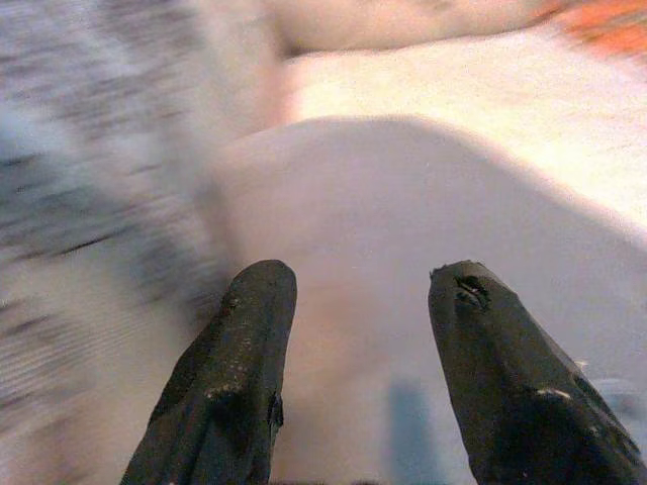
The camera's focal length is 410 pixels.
the pillow at pixel (403, 221) camera depth: 225 millimetres
estimated depth of pixel (352, 289): 193 millimetres
pixel (346, 423) observed depth: 154 millimetres
